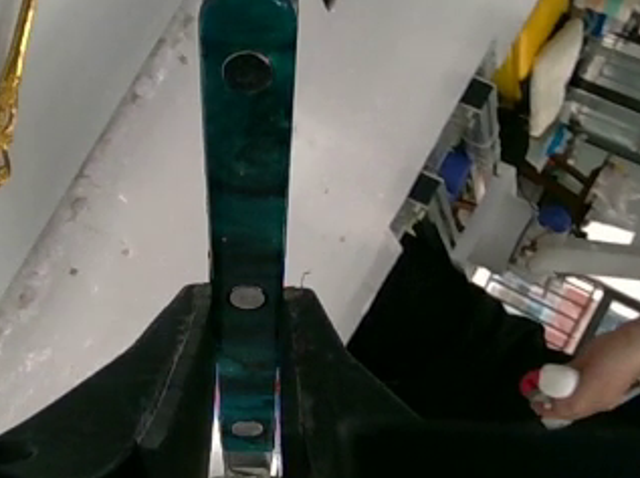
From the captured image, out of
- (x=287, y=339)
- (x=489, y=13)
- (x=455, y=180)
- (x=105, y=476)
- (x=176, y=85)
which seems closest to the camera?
(x=105, y=476)

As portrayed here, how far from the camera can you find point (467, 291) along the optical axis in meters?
1.089

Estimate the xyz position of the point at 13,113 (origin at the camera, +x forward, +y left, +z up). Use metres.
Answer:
(0.272, 0.109, 0.044)

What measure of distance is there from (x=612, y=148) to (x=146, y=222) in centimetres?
507.6

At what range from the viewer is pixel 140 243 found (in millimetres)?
399

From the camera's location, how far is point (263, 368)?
0.481 ft

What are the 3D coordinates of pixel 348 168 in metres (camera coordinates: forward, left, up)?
(0.625, -0.021, 0.056)

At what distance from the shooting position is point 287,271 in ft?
2.018

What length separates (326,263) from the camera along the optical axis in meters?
0.690

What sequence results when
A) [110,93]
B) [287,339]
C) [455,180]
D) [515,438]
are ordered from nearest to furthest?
[515,438]
[287,339]
[110,93]
[455,180]

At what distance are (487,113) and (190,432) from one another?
0.804m

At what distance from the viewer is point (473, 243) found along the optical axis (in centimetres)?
114.8

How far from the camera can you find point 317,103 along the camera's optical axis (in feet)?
1.686

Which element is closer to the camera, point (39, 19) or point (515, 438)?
point (515, 438)

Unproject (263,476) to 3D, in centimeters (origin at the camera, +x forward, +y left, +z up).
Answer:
(16.8, 1.2, -5.0)

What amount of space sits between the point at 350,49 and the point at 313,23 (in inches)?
2.68

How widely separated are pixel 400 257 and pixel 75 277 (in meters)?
0.659

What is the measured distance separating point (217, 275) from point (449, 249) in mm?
937

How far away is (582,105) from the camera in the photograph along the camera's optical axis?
5.069 m

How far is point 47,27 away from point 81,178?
78 millimetres

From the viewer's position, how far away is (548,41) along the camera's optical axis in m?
3.351

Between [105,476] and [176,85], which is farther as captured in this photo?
[176,85]

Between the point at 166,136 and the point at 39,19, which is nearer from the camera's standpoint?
the point at 39,19
